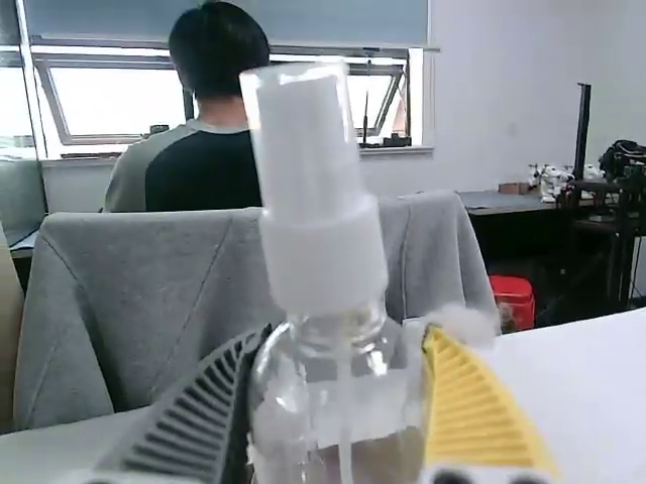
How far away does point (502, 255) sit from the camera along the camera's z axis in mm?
1465

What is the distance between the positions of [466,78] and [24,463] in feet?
5.882

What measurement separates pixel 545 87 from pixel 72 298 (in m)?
1.899

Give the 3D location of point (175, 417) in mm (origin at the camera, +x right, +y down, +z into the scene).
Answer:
(-36, 47, 119)

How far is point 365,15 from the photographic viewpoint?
165.9 cm

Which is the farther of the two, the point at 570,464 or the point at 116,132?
the point at 116,132

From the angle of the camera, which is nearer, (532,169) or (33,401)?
(33,401)

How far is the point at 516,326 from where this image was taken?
1.223 m

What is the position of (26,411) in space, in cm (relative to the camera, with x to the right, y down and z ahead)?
(-26.4, 16.0, 42.0)

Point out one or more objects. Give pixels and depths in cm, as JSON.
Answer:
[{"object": "capped bottle", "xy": [333, 384], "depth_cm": 12.2}]

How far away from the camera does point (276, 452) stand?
12.9 cm

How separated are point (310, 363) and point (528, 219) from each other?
58.38 inches

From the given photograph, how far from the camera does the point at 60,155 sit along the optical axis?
1637mm

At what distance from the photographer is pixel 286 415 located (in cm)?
12.6

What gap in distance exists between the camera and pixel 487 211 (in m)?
1.404

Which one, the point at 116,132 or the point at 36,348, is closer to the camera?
the point at 36,348

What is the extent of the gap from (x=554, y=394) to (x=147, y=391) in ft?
1.239

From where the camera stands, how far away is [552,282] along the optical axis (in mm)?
1465
